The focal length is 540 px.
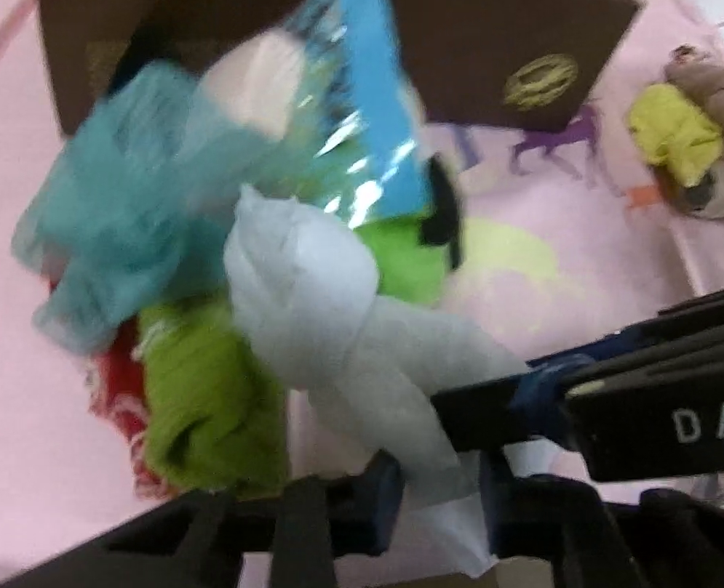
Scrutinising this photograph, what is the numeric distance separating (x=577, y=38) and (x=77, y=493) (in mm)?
346

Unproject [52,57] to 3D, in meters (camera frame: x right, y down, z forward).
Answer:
(-0.165, -0.121, 0.227)

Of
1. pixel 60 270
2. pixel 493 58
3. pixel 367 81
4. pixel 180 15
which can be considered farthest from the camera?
pixel 493 58

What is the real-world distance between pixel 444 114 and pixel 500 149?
0.140 ft

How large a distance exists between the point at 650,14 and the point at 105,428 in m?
0.66

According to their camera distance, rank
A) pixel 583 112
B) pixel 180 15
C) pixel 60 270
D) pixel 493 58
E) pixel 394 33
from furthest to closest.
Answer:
pixel 583 112
pixel 493 58
pixel 394 33
pixel 180 15
pixel 60 270

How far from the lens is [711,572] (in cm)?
5.6

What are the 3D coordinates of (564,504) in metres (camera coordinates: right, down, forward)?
(0.035, 0.037, 0.086)

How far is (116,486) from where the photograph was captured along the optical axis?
0.18 meters

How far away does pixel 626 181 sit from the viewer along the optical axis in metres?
0.33

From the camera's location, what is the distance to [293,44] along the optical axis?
0.585 feet

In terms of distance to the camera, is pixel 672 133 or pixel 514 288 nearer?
pixel 514 288

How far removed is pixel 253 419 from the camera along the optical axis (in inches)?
7.73

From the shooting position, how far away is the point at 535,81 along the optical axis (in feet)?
1.02

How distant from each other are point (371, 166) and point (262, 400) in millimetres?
95

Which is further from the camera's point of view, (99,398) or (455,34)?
(455,34)

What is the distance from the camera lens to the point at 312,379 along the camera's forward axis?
138 millimetres

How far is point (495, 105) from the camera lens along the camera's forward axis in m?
0.33

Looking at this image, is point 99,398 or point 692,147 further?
point 692,147

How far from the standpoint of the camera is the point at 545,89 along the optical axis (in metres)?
0.32

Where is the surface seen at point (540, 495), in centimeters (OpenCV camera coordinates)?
(3.2, 3.8, 9.2)

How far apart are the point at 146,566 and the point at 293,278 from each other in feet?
0.25

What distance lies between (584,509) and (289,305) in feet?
0.26
